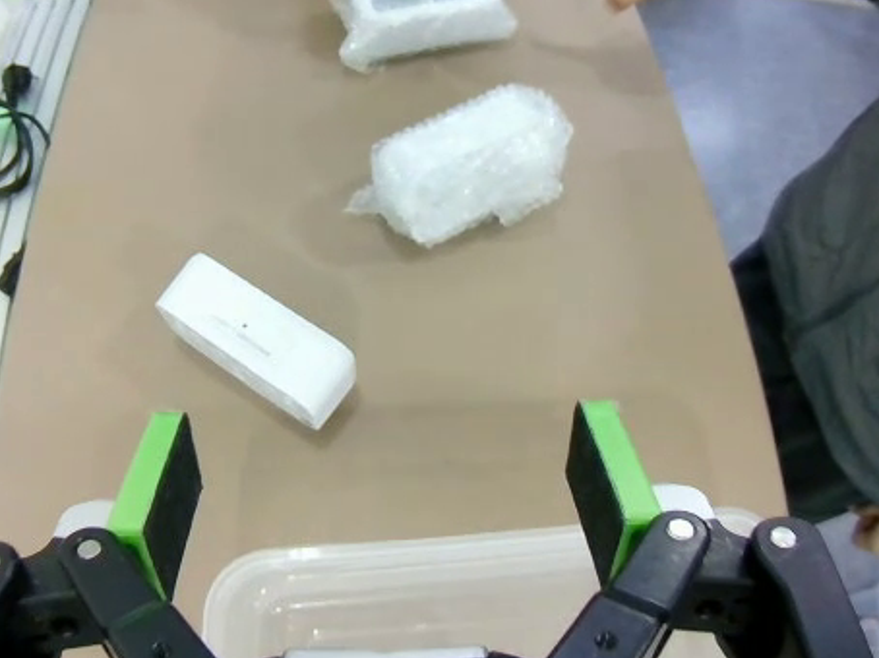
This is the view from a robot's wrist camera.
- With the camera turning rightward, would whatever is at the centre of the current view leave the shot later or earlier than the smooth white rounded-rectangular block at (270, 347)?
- later
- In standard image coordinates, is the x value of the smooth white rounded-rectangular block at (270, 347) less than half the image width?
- yes
